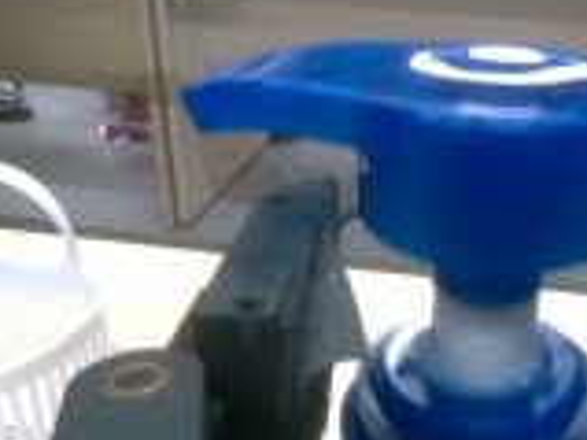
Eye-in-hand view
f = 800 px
A string stretched from the blue cap seen at <474, 160> to the spot at pixel <94, 1> would measure 1.9 m.
The direct distance between the spot at pixel <219, 175> and the spot at pixel <208, 49> works out to 0.4 m.
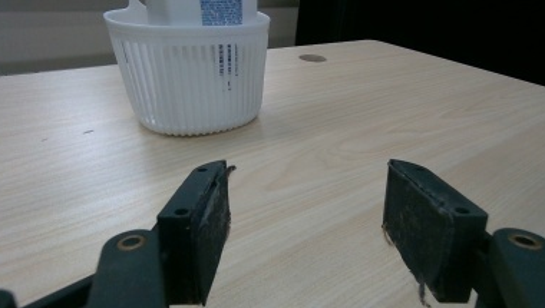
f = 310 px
A string stretched from the spot at pixel <42, 29> to the basket seen at <188, 78> would measure 1.4 m.
The direct distance between the spot at pixel <7, 59> and the spot at pixel <313, 295> works out to 1.6 m.
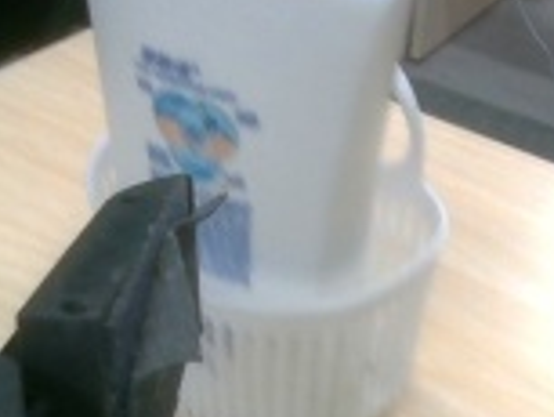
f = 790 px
A string stretched from the spot at pixel <425, 204> to the bottle seen at <244, 70> would measure 0.1 m.
The direct distance between the spot at pixel <389, 204> and the spot at pixel <324, 110> works out to 0.1 m.
